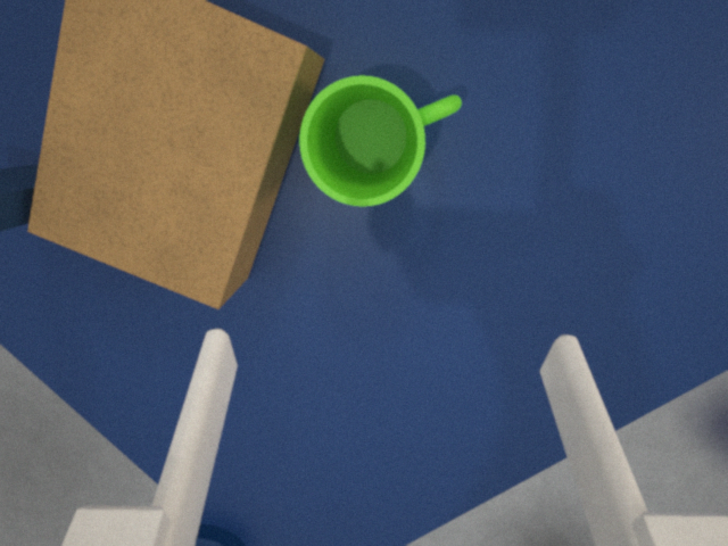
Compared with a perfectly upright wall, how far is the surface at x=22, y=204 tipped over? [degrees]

0

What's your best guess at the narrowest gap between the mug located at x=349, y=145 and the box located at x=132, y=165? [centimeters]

1.7

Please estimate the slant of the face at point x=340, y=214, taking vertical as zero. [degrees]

90

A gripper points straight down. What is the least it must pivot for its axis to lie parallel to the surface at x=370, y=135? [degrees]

90

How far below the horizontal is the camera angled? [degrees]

71

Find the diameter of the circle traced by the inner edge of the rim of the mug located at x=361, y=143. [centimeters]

6.3

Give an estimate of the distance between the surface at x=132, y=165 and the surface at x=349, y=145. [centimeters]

14.7

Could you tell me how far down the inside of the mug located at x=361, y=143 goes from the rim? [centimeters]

8.0

